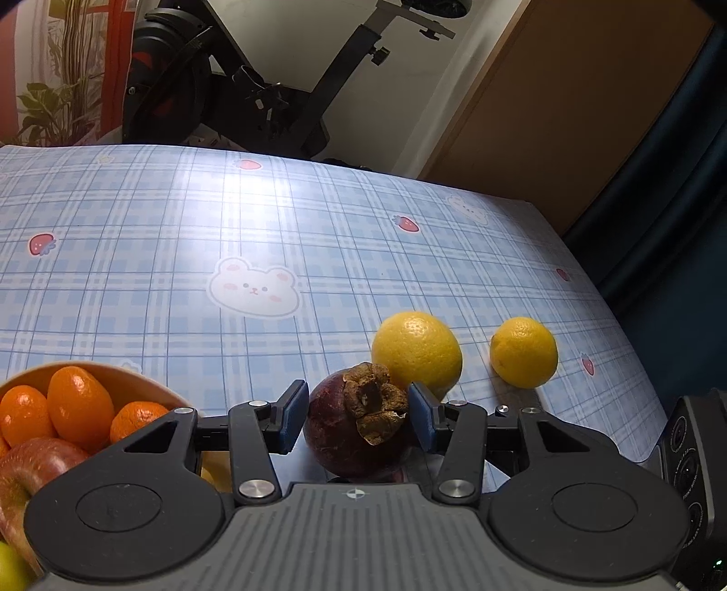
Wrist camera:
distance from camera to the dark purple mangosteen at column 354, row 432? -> Looks like 0.139 m.
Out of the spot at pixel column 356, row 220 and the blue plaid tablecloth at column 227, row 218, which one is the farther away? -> That's the spot at pixel column 356, row 220.
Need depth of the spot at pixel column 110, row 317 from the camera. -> About 0.177 m.
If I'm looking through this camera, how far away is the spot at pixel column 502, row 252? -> Maybe 0.397 m.
